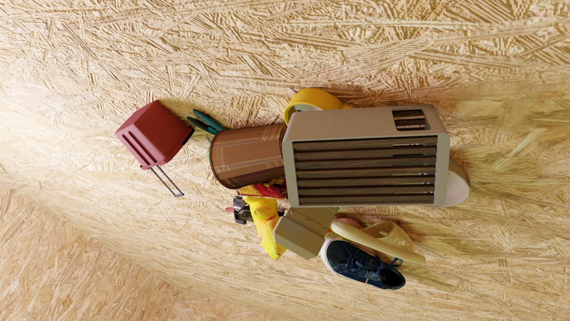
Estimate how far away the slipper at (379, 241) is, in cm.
102.3
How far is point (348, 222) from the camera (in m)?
1.079
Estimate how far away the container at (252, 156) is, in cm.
83.8
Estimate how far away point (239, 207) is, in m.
1.227
